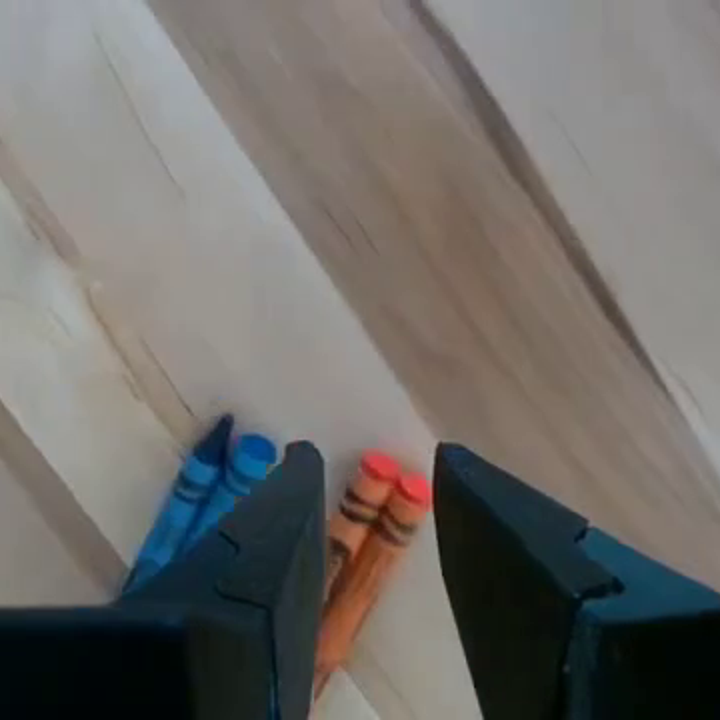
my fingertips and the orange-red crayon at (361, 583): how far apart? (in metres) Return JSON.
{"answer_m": 0.045}
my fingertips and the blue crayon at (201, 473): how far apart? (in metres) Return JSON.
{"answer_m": 0.053}
